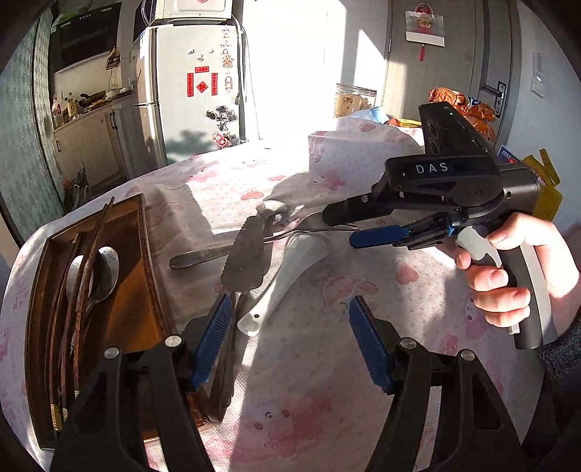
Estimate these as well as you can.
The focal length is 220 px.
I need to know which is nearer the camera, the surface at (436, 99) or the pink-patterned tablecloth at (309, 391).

The pink-patterned tablecloth at (309, 391)

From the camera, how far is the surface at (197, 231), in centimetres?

Roughly 23.9 cm

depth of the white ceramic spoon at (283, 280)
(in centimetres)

Roughly 19.4 cm

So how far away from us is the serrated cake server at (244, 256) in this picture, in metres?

Roughly 0.196 m

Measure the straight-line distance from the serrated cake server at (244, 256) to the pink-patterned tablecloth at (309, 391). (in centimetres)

Roughly 12.4 cm

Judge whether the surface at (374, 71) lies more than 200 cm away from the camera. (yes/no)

No

